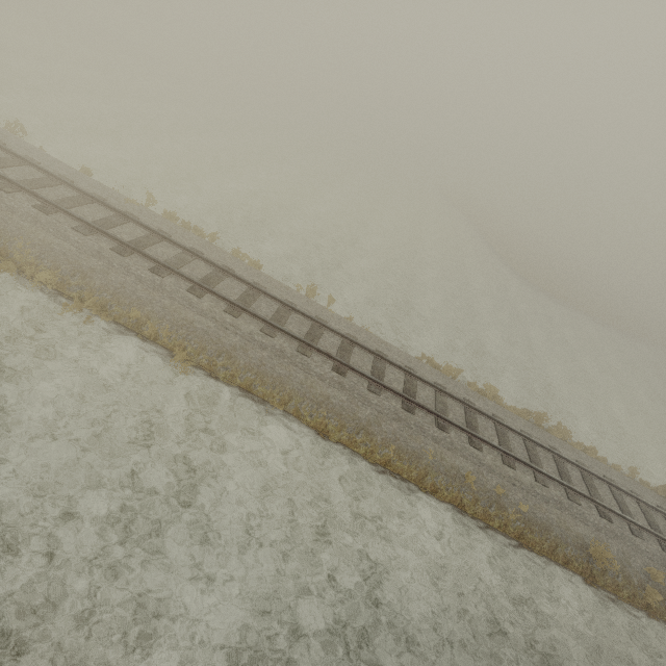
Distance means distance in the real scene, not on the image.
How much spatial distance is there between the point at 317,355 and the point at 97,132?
20.3m

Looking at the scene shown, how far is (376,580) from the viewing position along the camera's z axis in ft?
26.9

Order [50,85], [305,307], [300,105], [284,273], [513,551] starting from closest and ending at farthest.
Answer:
1. [513,551]
2. [305,307]
3. [284,273]
4. [50,85]
5. [300,105]

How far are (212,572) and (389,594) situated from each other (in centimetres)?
427

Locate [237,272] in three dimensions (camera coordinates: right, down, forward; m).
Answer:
(-3.86, -2.47, 13.51)

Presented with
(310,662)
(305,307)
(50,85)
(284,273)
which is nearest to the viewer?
(310,662)

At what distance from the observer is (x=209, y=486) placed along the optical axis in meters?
8.14

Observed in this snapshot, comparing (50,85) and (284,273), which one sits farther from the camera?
(50,85)

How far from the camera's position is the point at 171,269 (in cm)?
1155

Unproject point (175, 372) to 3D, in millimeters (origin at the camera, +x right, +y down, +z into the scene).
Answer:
(-4745, 1175, 10023)

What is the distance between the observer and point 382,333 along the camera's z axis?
16.7 meters

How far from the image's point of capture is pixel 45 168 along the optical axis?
12906mm

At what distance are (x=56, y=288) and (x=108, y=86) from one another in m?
26.2

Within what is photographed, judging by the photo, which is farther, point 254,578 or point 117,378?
point 117,378

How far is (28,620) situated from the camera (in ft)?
18.0

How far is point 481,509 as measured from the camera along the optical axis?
1078 centimetres

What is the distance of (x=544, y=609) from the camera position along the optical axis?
957cm

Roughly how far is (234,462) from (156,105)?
32062mm

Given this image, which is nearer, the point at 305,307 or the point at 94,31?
the point at 305,307

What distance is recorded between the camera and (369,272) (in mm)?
21609
